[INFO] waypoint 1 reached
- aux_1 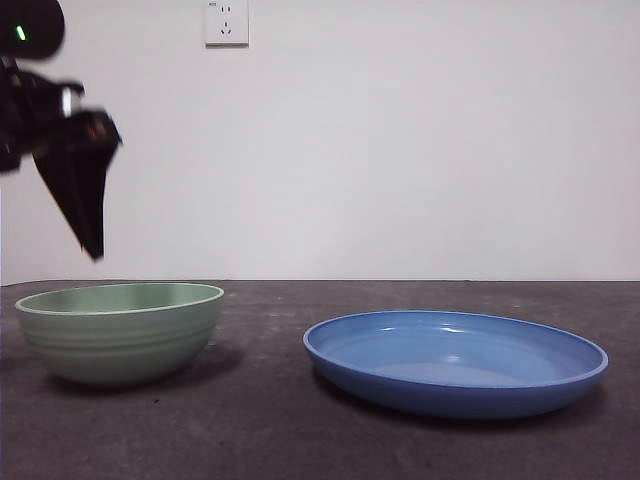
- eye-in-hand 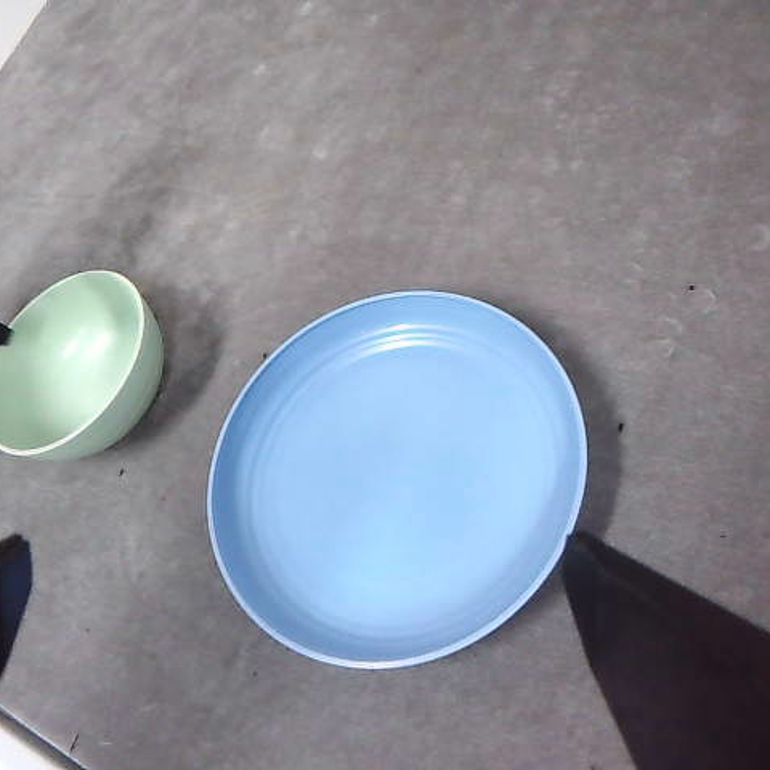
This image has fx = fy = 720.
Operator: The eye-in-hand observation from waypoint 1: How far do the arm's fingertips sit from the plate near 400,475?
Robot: The straight-line distance between the gripper tips and the plate near 400,475 is 26.0 centimetres.
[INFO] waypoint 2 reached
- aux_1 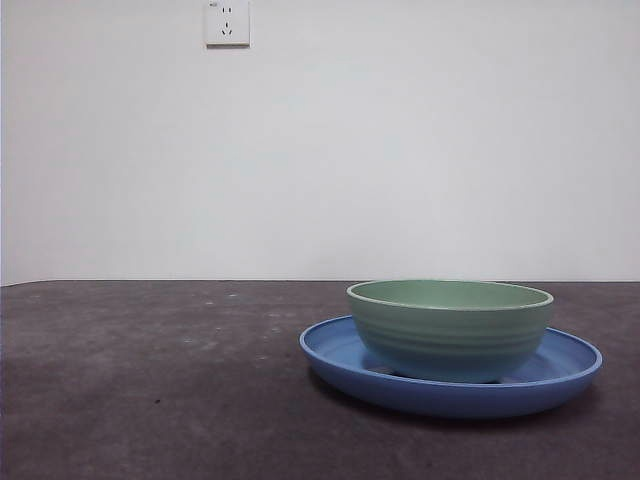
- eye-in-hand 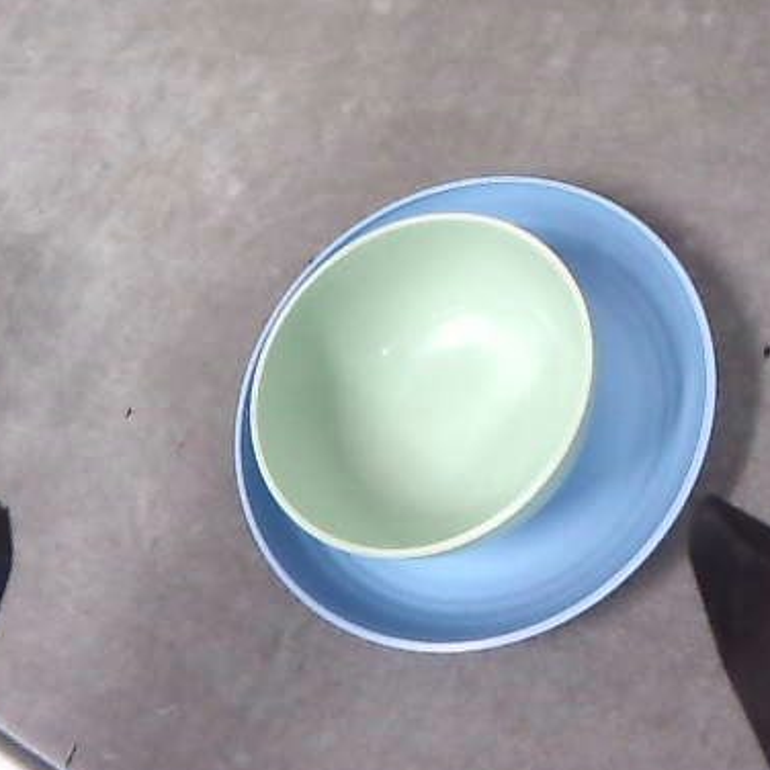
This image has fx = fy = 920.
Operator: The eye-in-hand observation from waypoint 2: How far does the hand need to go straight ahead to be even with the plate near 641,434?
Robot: The approach depth from the fingertips to the plate near 641,434 is about 20.1 centimetres.
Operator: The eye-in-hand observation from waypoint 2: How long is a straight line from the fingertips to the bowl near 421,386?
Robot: The gap between the jaw tips and the bowl near 421,386 is about 27.5 centimetres.
